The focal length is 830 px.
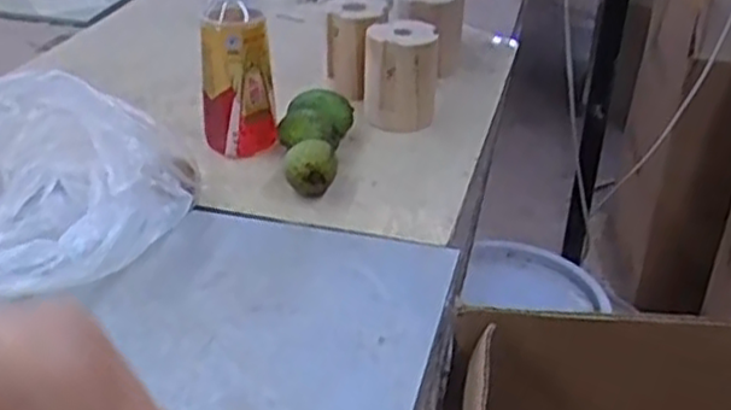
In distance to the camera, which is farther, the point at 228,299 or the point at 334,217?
the point at 334,217

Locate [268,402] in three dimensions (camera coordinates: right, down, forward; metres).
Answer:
(-0.065, 0.131, 0.554)

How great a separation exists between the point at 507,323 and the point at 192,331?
234mm

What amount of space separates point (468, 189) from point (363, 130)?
0.492 ft

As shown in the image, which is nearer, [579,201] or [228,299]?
[228,299]

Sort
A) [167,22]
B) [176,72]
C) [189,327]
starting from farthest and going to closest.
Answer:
1. [167,22]
2. [176,72]
3. [189,327]

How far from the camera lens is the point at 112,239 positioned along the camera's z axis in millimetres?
628

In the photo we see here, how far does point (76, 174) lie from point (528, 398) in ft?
1.402

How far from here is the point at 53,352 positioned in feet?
0.639

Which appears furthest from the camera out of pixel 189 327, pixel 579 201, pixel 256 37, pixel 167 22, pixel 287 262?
pixel 579 201

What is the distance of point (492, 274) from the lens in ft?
4.036

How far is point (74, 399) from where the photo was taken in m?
0.192

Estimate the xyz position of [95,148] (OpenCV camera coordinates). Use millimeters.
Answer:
(-226, -47, 694)

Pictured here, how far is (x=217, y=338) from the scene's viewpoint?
60.0 centimetres

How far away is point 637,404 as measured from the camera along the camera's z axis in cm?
66.1

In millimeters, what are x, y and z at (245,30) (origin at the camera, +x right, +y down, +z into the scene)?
(-113, -164, 775)

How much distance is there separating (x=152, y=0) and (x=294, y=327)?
0.761 meters

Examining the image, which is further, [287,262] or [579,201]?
[579,201]

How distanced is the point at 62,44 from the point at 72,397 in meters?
1.019

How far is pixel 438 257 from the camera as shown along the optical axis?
2.278ft

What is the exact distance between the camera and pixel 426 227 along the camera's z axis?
74.2 centimetres

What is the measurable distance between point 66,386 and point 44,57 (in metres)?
0.985

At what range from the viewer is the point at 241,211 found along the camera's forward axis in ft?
2.481
